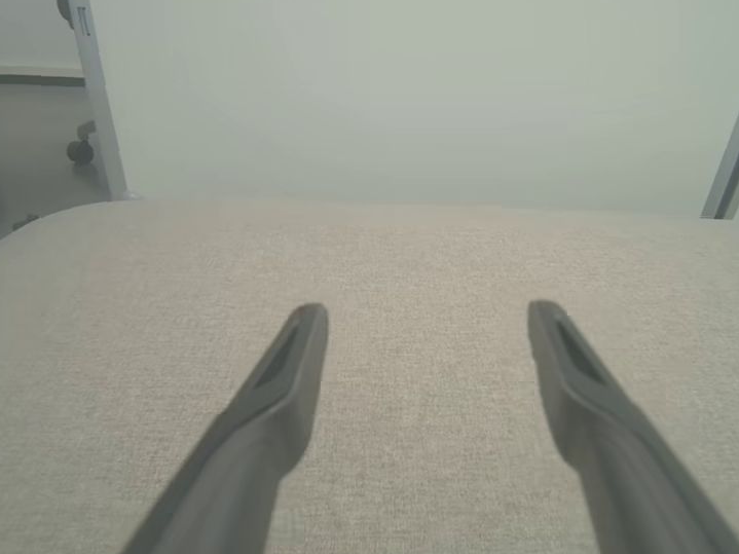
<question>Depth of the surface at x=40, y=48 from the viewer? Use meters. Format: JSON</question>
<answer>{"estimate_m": 2.561}</answer>
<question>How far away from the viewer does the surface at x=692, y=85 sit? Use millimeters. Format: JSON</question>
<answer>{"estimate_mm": 720}</answer>
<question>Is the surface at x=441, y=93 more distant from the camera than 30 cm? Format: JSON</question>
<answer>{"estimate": true}</answer>
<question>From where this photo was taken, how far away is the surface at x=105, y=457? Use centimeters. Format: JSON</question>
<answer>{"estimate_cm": 24.3}</answer>
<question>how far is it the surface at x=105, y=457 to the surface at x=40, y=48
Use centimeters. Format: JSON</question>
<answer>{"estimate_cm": 297.2}</answer>
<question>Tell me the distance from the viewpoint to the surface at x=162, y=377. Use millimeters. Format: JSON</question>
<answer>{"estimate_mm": 285}</answer>
